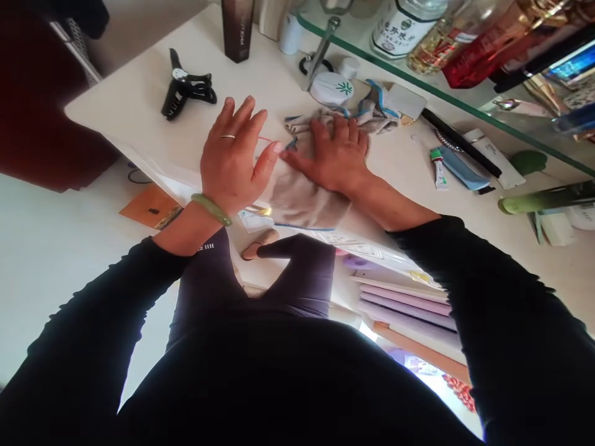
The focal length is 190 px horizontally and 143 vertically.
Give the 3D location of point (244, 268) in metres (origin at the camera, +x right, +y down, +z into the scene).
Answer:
(-0.262, 0.295, 0.912)

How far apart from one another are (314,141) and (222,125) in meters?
0.14

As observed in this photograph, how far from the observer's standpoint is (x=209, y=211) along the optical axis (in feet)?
0.69

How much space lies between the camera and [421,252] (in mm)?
263

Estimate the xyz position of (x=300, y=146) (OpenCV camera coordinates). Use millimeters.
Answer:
(3, -155, 298)

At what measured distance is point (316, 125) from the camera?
304 mm

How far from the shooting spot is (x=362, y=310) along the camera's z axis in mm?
1055

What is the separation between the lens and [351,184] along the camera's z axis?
25.9cm

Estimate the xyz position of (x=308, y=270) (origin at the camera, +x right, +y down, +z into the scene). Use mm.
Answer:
(29, 177, 548)

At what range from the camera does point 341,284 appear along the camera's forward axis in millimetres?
1125

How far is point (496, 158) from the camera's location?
43.0 centimetres

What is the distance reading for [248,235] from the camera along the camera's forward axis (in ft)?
3.09

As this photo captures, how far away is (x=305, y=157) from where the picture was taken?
11.48 inches

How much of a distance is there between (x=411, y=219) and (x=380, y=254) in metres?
0.19
